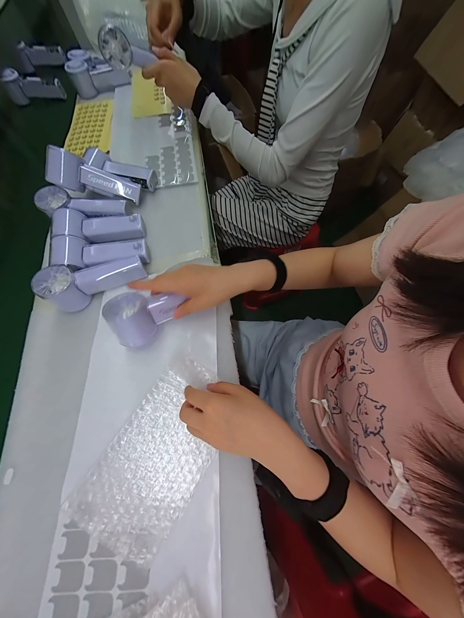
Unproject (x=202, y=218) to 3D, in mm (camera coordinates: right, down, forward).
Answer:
(-60, -185, 422)

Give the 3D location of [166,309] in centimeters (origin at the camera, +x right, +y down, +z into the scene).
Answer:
(-9.5, 0.1, 30.2)

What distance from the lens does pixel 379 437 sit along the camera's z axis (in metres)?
0.196

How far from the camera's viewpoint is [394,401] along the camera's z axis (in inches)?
7.46

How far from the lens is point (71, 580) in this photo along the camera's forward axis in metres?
0.231

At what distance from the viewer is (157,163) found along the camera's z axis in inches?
18.97

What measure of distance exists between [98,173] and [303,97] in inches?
15.94

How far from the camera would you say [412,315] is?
0.552ft

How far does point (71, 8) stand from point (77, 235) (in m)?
0.809

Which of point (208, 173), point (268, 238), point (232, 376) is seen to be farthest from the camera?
point (208, 173)

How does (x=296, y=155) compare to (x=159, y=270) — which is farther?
(x=296, y=155)

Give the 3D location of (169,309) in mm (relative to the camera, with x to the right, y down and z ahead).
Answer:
(-92, 1, 304)

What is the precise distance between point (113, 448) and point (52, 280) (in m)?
0.254

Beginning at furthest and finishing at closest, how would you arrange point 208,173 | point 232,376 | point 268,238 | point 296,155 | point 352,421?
point 208,173, point 268,238, point 296,155, point 232,376, point 352,421

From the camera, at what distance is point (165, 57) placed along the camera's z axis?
0.421 metres

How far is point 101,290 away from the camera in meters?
0.353

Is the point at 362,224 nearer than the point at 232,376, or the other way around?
the point at 232,376

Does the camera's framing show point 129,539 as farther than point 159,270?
No

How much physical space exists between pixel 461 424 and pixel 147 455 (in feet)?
1.001

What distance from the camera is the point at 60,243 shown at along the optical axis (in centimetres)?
34.1

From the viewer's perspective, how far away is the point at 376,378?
0.697 ft

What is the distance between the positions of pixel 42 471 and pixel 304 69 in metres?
0.768

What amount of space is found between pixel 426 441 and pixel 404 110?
1.545 metres
